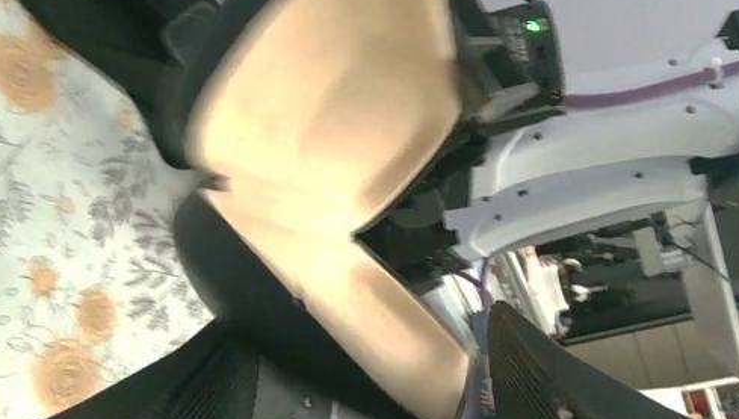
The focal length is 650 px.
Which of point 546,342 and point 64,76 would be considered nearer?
point 546,342

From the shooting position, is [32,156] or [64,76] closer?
[32,156]

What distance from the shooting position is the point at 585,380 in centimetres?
9.4

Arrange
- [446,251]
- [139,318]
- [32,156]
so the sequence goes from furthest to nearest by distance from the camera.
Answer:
[446,251], [139,318], [32,156]

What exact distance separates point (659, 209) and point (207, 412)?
47.3 cm

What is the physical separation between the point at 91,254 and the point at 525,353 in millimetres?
326

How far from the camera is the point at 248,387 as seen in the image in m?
0.11

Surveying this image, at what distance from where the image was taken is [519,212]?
0.50m

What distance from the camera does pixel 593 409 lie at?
8.3 centimetres

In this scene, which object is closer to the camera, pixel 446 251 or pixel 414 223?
pixel 414 223

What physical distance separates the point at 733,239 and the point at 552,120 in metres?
0.79

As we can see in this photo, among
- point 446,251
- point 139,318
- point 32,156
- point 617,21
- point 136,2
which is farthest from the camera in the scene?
point 617,21

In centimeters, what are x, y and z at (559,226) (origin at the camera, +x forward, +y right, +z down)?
(50.5, 15.0, 1.3)

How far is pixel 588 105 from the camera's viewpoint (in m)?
0.40

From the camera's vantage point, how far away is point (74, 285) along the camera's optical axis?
35.9 cm

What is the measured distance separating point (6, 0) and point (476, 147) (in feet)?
0.93

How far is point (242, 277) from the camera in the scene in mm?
102

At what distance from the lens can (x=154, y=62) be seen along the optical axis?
452mm

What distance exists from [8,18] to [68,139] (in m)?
0.07

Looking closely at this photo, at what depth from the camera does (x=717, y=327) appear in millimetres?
1090

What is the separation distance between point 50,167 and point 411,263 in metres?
0.28

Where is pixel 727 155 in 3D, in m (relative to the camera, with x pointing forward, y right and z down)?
(0.424, 0.239, -0.036)

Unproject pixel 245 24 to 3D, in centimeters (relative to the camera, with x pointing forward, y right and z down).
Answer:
(10.4, -1.9, -2.9)
